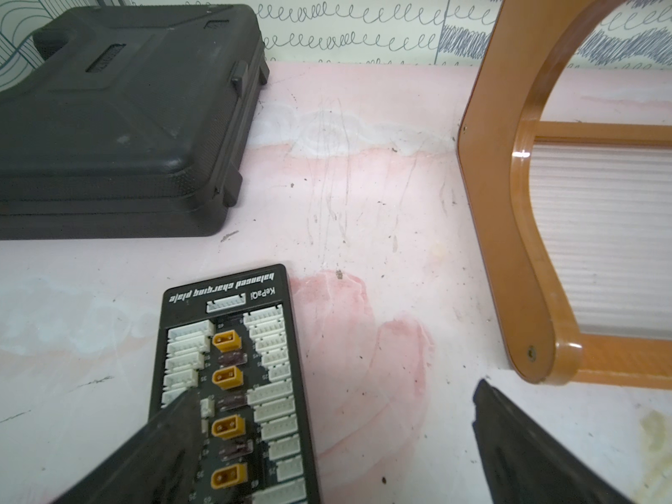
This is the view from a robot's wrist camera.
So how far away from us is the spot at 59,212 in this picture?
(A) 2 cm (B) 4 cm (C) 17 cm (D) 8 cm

C

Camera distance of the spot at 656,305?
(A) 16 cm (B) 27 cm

A

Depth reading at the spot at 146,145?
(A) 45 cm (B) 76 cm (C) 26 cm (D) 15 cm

D

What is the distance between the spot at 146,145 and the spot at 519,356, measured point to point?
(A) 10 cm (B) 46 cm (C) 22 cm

C

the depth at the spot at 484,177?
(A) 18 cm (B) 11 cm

A

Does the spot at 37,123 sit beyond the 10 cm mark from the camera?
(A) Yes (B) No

A

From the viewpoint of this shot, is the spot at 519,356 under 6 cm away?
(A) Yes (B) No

B

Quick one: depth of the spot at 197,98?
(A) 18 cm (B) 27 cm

A

